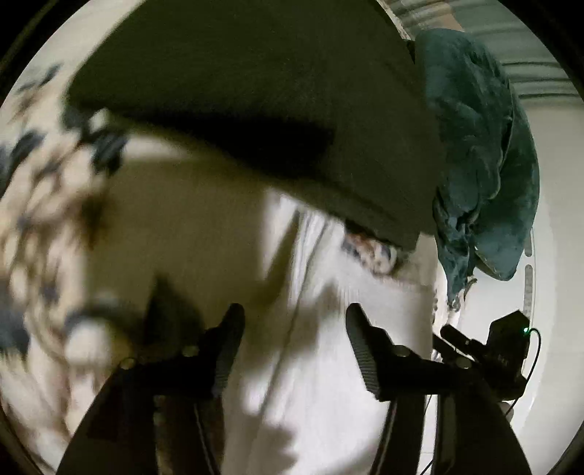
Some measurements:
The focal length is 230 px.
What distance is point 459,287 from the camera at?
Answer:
From where the picture was taken, point 459,287 is about 0.498 metres away.
